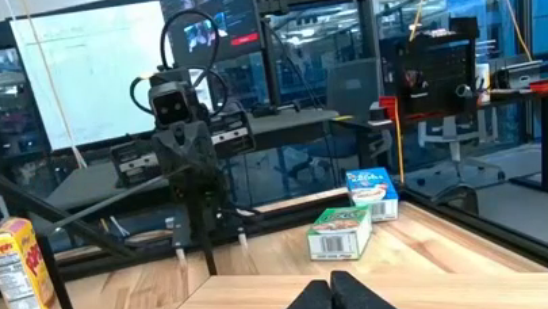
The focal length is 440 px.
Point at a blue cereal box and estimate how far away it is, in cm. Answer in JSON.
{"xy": [370, 187], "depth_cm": 73.7}
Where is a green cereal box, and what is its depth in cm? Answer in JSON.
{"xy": [340, 232], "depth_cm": 61.5}
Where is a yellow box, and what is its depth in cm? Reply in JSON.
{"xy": [12, 248], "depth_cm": 55.9}
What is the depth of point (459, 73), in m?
2.397
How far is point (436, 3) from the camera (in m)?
3.620
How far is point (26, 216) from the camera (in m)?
0.715
